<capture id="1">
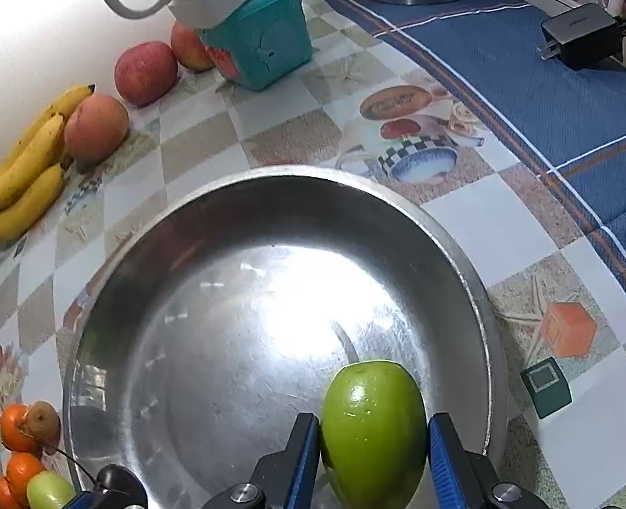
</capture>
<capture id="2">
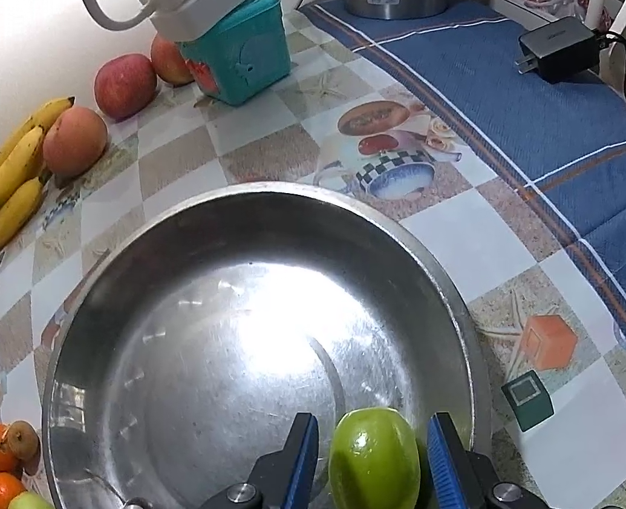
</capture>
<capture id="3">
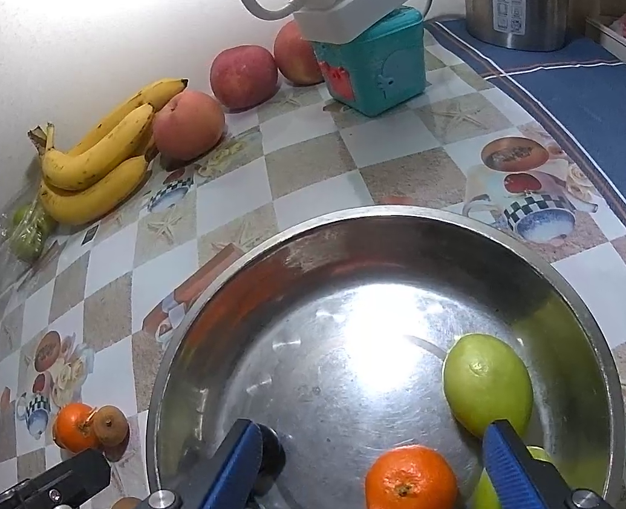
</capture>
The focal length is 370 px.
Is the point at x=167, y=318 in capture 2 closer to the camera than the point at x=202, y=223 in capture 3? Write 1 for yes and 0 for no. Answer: 1
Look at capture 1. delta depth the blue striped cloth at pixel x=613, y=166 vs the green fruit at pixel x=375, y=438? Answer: Roughly 0.086 meters
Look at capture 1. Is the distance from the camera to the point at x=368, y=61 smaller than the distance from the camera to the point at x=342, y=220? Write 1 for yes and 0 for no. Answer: 0
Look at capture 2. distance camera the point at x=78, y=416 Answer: Roughly 0.173 meters
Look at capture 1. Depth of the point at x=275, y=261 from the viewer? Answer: Roughly 0.209 meters
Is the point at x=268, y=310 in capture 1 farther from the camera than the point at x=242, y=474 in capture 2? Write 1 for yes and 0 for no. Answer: 1
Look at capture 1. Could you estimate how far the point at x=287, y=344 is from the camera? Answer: Roughly 0.185 meters
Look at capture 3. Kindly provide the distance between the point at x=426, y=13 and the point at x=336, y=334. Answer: Roughly 0.452 meters
